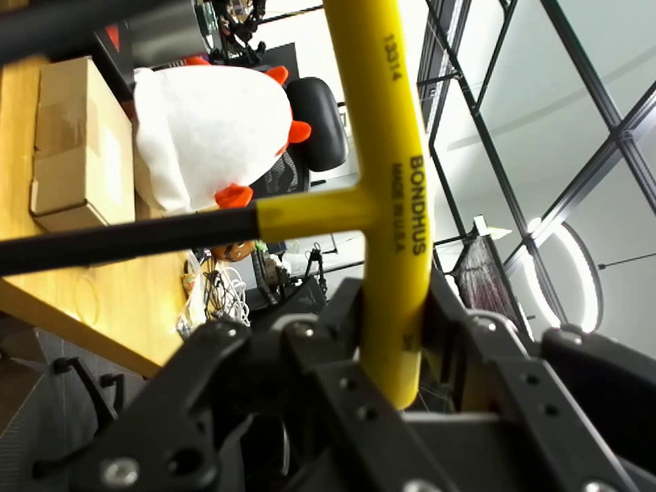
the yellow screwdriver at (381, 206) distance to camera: 0.125 meters
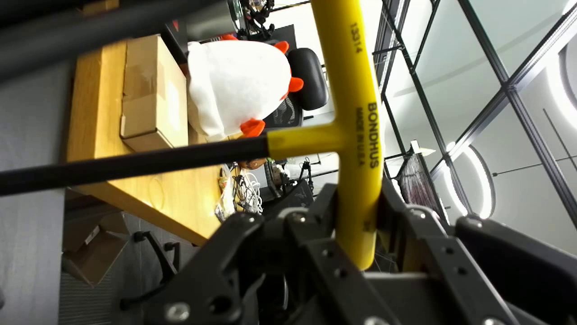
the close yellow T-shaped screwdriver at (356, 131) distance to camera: 0.120 meters
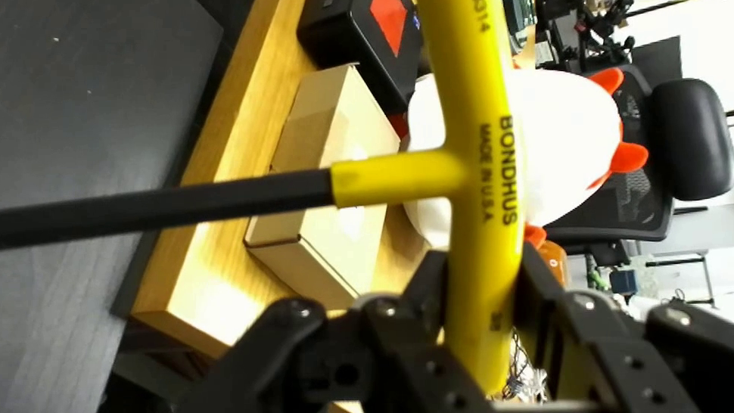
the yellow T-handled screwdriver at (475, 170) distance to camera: 0.128 meters
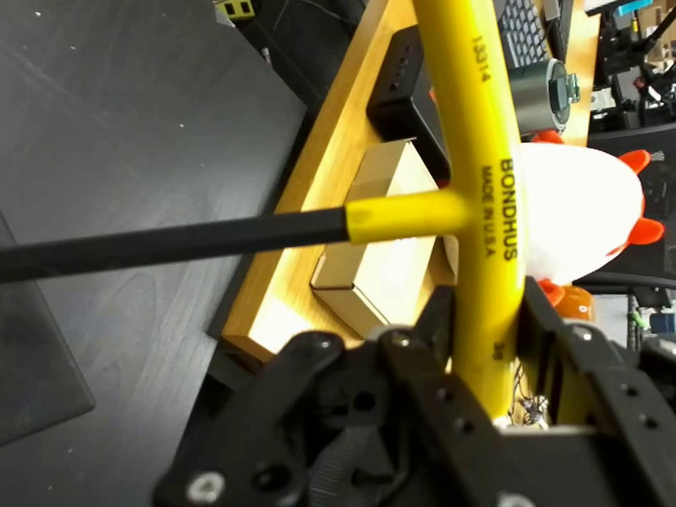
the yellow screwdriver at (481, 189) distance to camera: 0.131 meters
